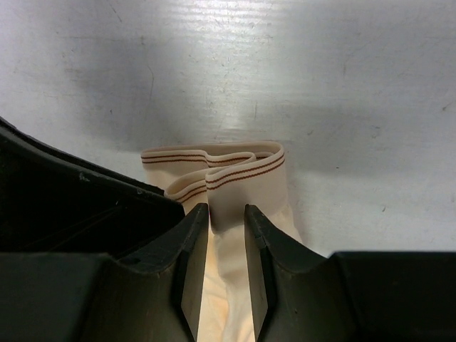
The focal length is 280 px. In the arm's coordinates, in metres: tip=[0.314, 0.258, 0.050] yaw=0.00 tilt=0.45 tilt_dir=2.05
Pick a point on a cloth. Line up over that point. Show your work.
Cloth: pixel (226, 176)
Going straight down, the gripper lands at: (223, 200)
Offset right in the picture ≈ 0.001 m
Offset up in the picture ≈ 0.013 m
Picture right, in the arm's axes = (cos(yaw), sin(yaw)) = (cos(0.00), sin(0.00)) = (1.000, 0.000)
Picture up, in the arm's axes = (-sin(yaw), cos(yaw)) = (0.000, 1.000)
Move = offset right × picture right + offset up × picture up = 0.001 × (1.000, 0.000) + 0.013 × (0.000, 1.000) = (0.001, 0.013) m
Goal = tip + move = (0.314, 0.258) + (0.001, 0.013) = (0.315, 0.271) m
Distance to move = √(0.001² + 0.013²) = 0.013 m
Lined up before moving (within 0.02 m)? 0.013 < 0.02, so yes
